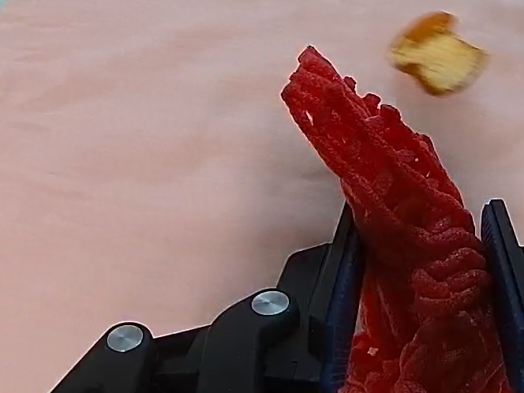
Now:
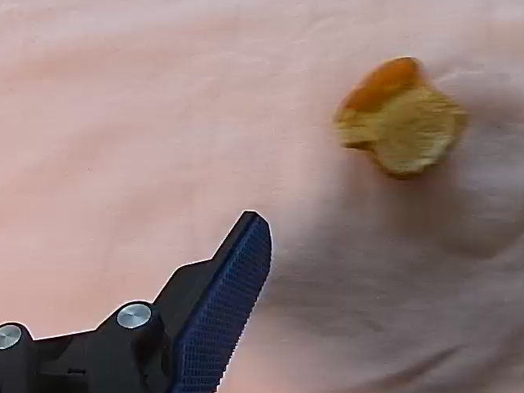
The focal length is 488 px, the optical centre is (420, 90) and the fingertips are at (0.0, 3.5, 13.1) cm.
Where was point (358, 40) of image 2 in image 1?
out of view
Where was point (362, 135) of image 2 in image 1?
[410, 60]
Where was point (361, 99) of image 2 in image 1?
[415, 33]
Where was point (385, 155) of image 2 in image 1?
[426, 76]
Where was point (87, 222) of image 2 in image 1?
[188, 98]
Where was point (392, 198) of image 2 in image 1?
[429, 107]
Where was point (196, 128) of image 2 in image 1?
[285, 39]
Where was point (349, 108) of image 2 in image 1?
[407, 38]
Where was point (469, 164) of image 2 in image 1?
[481, 94]
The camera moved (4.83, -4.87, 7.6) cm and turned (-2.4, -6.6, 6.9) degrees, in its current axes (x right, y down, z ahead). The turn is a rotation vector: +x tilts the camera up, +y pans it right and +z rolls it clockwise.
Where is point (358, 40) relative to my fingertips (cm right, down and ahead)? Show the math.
Match in image 1: out of view, so can't triangulate
Estimated depth ~ 23.5 cm
Right of the camera = (x - centre x) * depth / focal length = (358 - 420) * 23.5 / 488 = -3.0 cm
Down from the camera = (y - centre y) * depth / focal length = (40 - 90) * 23.5 / 488 = -2.4 cm
Offset = (right, down, depth) - fingertips = (-3.0, -2.4, 23.5) - (0.0, 3.5, 13.1) = (-3.0, -5.9, 10.4) cm
Between the fingers? no
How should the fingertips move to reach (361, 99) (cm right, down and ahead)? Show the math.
Match in image 1: (415, 33)
Lens distortion: small
With the camera's turn undone = (415, 33) rotated by (2.4, 6.6, -6.9) degrees = (463, 9)
Disparity in x = 463 - 361 = 102 px
Pixels from centre = 463 - 420 = 43 px
Depth = (focal length * move right - pixels from centre * move ahead) / disparity = (488 * 4.83 - 43 * 7.6) / 102 = (2357.04 - 326.8) / 102 = 2030.24 / 102 = 19.9 cm
Right of the camera = (x - centre x) * depth / focal length = (361 - 420) * 19.9 / 488 = -2.4 cm
Down from the camera = (y - centre y) * depth / focal length = (99 - 90) * 19.9 / 488 = 0.4 cm
Offset = (right, down, depth) - fingertips = (-2.4, 0.4, 19.9) - (0.0, 3.5, 13.1) = (-2.4, -3.1, 6.8) cm
Between the fingers? no
